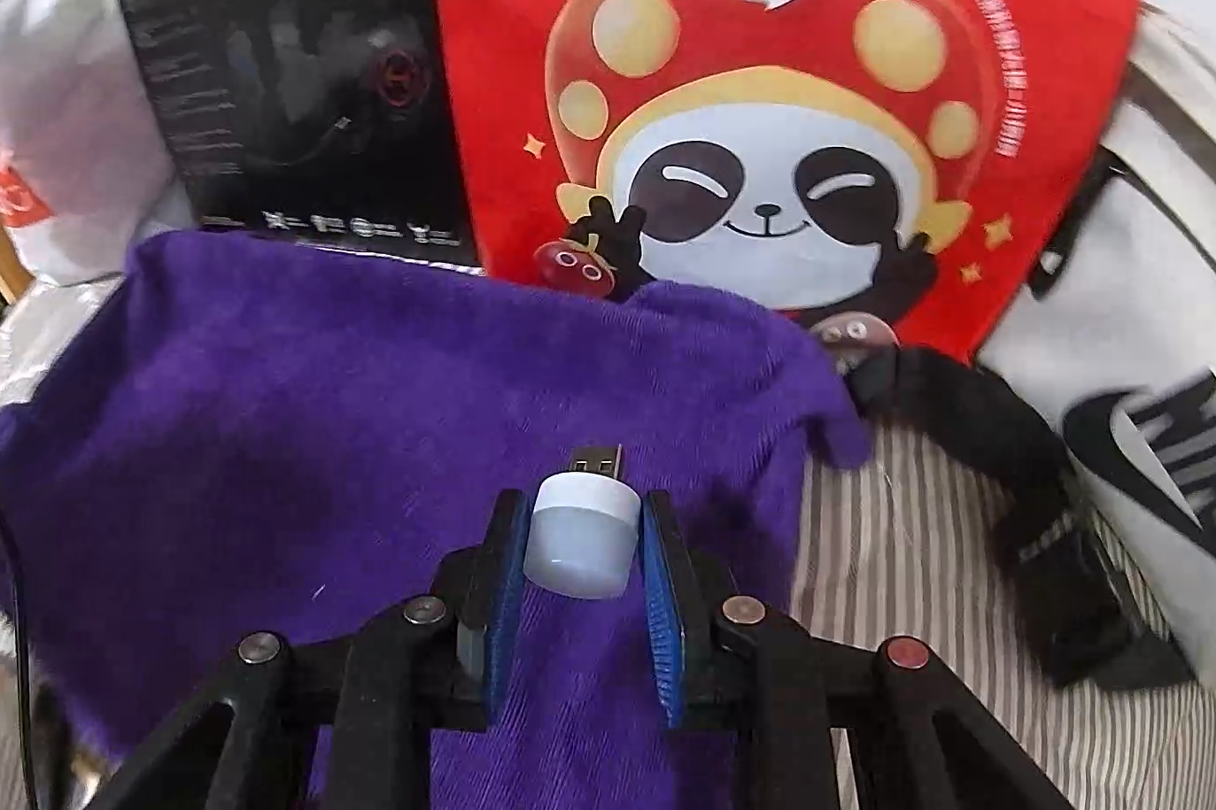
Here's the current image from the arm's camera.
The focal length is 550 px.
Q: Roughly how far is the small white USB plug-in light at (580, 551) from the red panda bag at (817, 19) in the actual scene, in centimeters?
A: roughly 15.3 cm
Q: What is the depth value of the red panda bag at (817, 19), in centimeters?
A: Estimated at 12.2 cm.
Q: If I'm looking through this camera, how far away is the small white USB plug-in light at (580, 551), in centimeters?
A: That's 10.6 cm.
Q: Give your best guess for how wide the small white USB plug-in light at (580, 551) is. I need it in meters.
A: I'd say 0.022 m.
